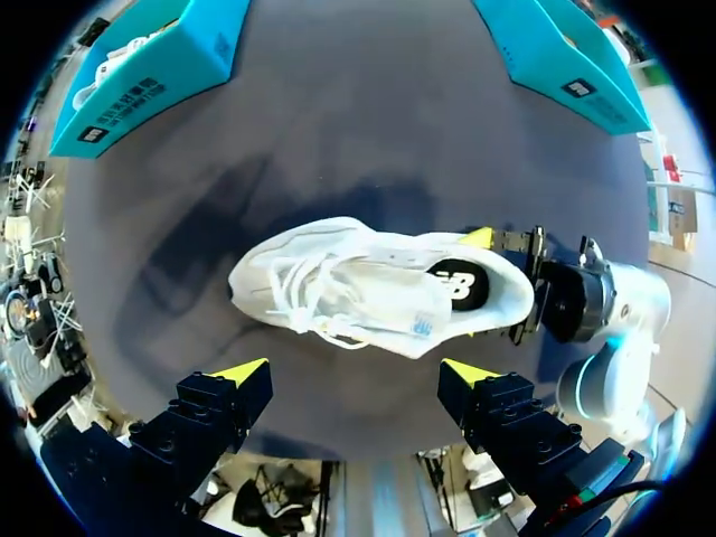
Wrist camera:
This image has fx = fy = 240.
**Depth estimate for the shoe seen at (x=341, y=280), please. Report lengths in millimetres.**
180 mm

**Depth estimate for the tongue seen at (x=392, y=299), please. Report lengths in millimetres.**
170 mm

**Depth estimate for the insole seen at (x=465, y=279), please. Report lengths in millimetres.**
234 mm

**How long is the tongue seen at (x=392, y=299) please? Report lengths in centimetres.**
9.4 cm

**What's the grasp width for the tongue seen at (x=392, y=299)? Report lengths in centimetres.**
4.6 cm

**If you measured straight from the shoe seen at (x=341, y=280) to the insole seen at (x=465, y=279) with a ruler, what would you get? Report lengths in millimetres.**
138 mm

